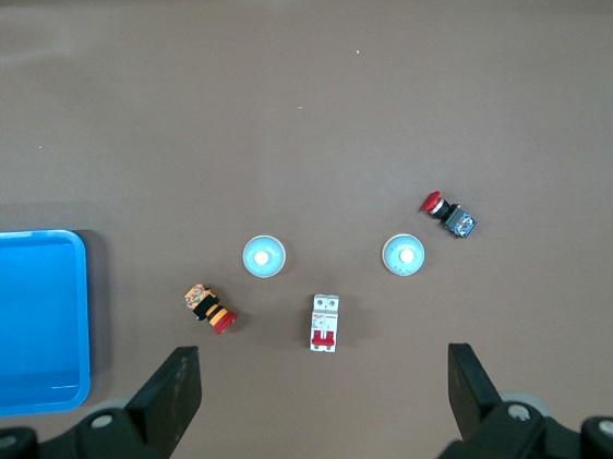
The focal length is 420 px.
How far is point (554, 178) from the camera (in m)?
0.668
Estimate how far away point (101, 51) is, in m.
0.654
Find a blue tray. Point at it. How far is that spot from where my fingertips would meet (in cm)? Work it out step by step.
Where the fingertips would meet: pixel (323, 352), depth ≈ 16.4 cm
Blue tray: pixel (45, 338), depth ≈ 63.1 cm
Ahead = object depth − fingertip depth = 63.1 − 16.4 = 46.7 cm
Right of the fingertips ≈ -45.1 cm
Down from the fingertips ≈ 15.1 cm
Total distance = √(ahead² + right² + down²) = √(46.7² + (-45.1)² + 15.1²) = 66.7 cm
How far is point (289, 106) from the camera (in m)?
0.660
